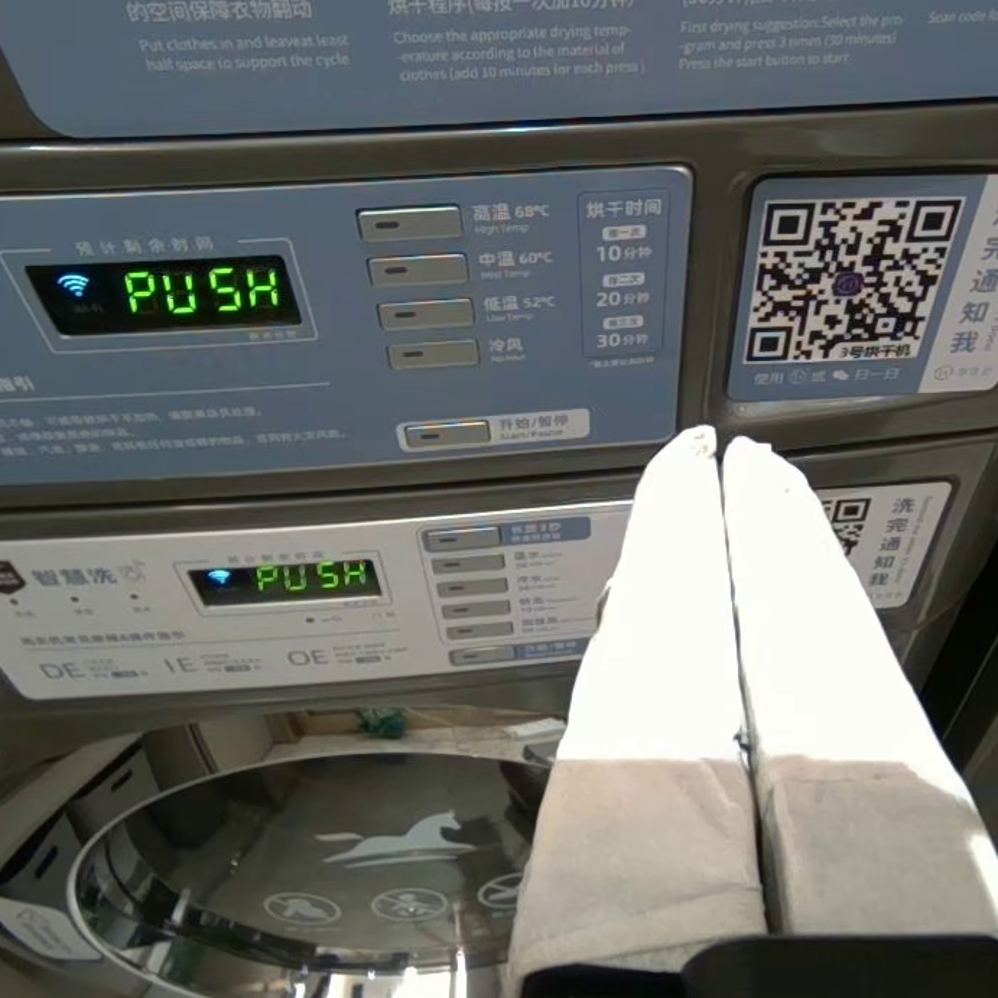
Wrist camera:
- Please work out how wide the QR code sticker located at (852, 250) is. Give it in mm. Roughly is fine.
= 62
